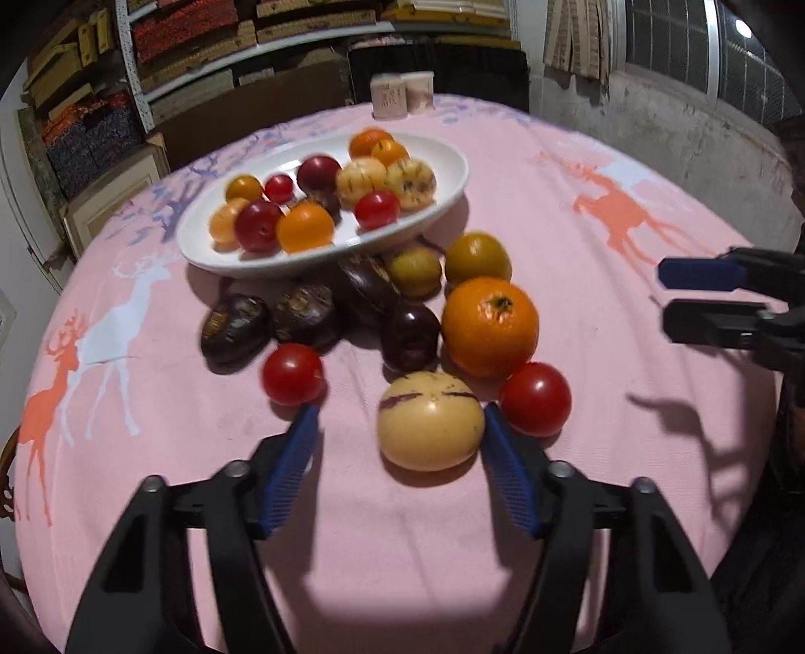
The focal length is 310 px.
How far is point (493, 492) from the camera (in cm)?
10.6
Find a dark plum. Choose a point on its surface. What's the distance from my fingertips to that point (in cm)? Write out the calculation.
Where the fingertips would meet: pixel (397, 412), depth: about 13.1 cm
Dark plum: pixel (410, 337), depth: about 12.9 cm
Forward = object depth - fingertip depth = 12.9 - 13.1 = -0.2 cm
Right of the fingertips: about 0.5 cm
Down from the fingertips: about -3.2 cm
Total distance = sqrt(forward^2 + right^2 + down^2) = sqrt((-0.2)^2 + 0.5^2 + (-3.2)^2) = 3.2 cm
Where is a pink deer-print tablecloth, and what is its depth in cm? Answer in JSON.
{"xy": [578, 201], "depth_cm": 22.2}
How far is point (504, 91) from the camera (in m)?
1.239
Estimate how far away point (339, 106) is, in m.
1.112
